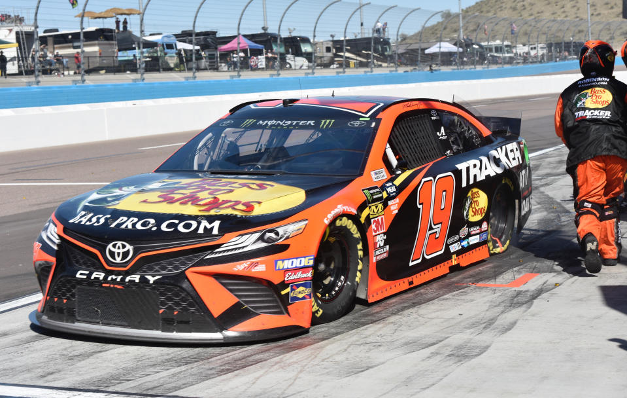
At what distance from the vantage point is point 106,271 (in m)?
4.45

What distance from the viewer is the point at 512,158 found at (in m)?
7.12

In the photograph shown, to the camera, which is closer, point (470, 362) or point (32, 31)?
point (470, 362)

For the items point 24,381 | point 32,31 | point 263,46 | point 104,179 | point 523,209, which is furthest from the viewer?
point 263,46

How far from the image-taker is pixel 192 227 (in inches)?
175

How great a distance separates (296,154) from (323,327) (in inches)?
52.6

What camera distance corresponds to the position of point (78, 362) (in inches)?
171

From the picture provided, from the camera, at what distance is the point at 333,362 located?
4.25m

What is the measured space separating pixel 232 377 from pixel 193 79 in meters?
24.1

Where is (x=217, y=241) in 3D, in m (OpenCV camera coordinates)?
(-0.53, 0.23, 4.40)

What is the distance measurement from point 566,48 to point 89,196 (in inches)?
2058

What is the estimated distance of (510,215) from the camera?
283 inches

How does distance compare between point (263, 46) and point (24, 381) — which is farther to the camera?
point (263, 46)

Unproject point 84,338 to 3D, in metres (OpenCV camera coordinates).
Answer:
(-1.37, 0.84, 4.82)

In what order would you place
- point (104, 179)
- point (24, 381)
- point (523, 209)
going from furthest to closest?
point (104, 179), point (523, 209), point (24, 381)

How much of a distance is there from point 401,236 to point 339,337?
1055 millimetres

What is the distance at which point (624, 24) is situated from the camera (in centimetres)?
6122

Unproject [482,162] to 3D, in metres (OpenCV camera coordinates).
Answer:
(1.39, -0.30, 6.58)

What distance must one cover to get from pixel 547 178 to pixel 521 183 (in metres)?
5.13

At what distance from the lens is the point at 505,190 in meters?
7.05

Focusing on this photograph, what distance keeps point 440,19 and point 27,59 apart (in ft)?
71.7

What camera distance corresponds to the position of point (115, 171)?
14.1 m

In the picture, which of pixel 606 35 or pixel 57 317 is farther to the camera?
pixel 606 35
